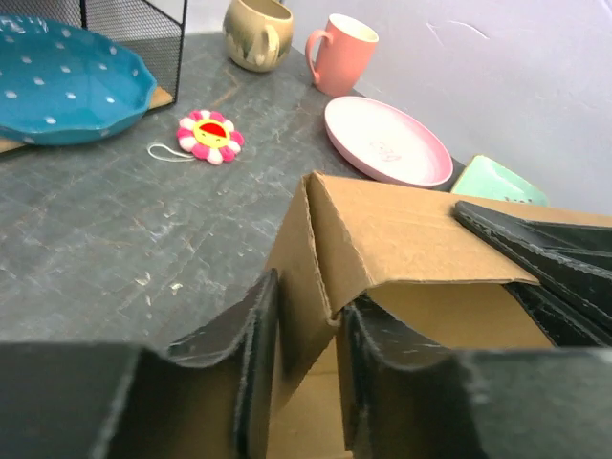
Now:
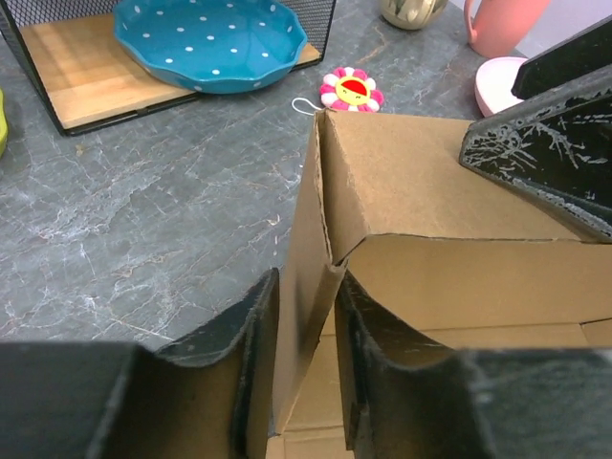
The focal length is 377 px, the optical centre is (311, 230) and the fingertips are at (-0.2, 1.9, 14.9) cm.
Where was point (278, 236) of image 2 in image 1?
[151, 297]
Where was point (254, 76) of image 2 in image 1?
[101, 125]
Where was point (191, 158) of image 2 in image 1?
[30, 222]
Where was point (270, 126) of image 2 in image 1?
[125, 177]
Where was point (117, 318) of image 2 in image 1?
out of view
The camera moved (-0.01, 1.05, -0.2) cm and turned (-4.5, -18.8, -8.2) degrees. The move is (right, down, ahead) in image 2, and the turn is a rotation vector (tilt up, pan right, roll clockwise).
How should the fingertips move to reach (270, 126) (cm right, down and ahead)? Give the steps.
Same point in image 1: (125, 177)
Lens distortion: small, but the shift is too small to rely on once the turn is undone
Depth ≈ 37.8 cm
Right of the camera = (x - centre x) · depth / focal length = (270 - 311) · 37.8 / 377 = -4.1 cm
Down from the camera = (y - centre y) · depth / focal length = (126 - 230) · 37.8 / 377 = -10.4 cm
Offset = (right, down, depth) - fingertips = (-4.1, -10.4, 37.8) - (-0.2, 1.9, 14.9) = (-3.9, -12.3, 22.9) cm
Between the fingers? no
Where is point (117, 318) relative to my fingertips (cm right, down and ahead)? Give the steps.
Same point in image 1: out of view, so can't triangulate
Depth ≈ 24.6 cm
Right of the camera ≈ -12.9 cm
Down from the camera ≈ 5.8 cm
Offset = (right, down, depth) - fingertips = (-12.9, 5.8, 24.6) - (-0.2, 1.9, 14.9) = (-12.7, 3.9, 9.7) cm
Between the fingers? no
